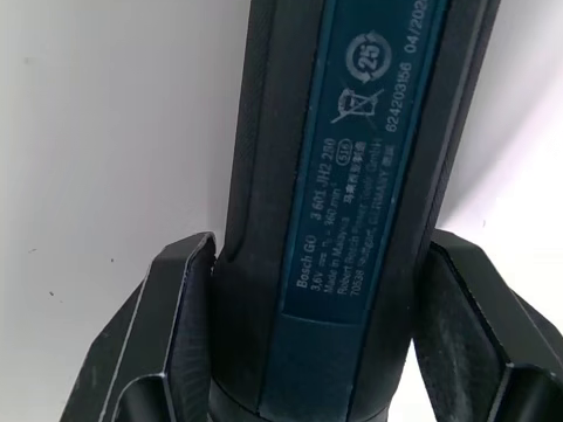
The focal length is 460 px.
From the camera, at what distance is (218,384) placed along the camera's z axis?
86 mm

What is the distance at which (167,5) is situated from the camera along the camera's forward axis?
0.08 meters

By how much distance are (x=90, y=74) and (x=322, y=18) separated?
0.05 meters

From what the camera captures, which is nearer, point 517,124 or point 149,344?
point 149,344

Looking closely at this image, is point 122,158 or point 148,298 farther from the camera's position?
point 122,158

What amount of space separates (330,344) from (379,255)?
0.059ft

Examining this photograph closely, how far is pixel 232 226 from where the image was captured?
79 mm

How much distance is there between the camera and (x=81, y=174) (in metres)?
0.10

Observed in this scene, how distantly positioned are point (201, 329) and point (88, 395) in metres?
0.02

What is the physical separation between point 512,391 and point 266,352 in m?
0.04

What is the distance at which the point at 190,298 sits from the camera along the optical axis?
70mm

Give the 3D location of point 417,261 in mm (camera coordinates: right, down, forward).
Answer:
(22, 8, 75)

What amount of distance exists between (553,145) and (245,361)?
0.07 meters

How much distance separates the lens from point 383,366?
82 mm

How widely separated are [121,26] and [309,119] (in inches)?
1.82

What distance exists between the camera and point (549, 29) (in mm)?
84

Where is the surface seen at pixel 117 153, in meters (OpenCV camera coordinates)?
(-0.035, -0.012, 0.097)

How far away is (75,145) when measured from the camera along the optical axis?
0.319 ft

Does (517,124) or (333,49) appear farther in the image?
(517,124)

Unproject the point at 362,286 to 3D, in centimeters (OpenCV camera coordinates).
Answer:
(1.3, 1.2, 7.3)

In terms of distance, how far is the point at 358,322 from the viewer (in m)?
0.07
